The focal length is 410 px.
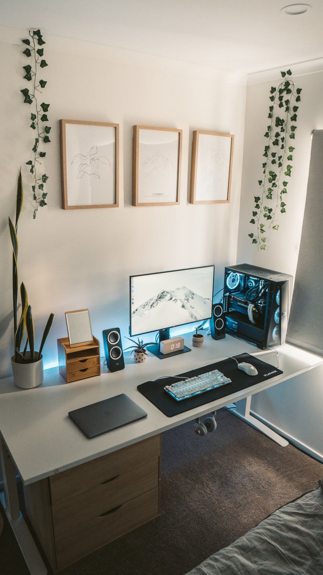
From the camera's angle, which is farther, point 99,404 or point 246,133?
point 246,133

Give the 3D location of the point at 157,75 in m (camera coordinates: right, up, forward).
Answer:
(-0.02, 1.15, 2.22)

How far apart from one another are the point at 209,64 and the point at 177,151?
510 millimetres

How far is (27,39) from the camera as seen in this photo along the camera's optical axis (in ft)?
5.85

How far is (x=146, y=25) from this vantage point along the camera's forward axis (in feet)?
5.66

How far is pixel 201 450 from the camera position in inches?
101

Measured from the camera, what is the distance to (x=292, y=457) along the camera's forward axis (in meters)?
2.52

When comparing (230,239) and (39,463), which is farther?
(230,239)

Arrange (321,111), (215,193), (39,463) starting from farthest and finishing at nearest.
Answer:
1. (215,193)
2. (321,111)
3. (39,463)

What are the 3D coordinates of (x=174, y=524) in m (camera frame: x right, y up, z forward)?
(0.06, -1.16, 2.01)

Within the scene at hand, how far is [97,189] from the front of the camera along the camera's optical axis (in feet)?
6.98

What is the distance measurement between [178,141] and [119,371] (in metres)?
1.34

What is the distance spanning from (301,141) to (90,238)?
4.33 ft

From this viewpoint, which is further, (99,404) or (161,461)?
(161,461)

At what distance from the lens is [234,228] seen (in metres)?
2.83

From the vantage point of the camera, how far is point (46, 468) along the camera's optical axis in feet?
4.75

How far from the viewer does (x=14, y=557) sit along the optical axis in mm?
1825

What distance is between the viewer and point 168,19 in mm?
1650

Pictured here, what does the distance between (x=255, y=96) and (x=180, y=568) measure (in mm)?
2602

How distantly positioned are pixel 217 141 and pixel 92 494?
206 cm

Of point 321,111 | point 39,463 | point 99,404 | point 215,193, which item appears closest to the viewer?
point 39,463

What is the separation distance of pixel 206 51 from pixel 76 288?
1.39m

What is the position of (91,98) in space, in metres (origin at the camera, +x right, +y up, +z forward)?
(-0.35, 0.93, 2.03)
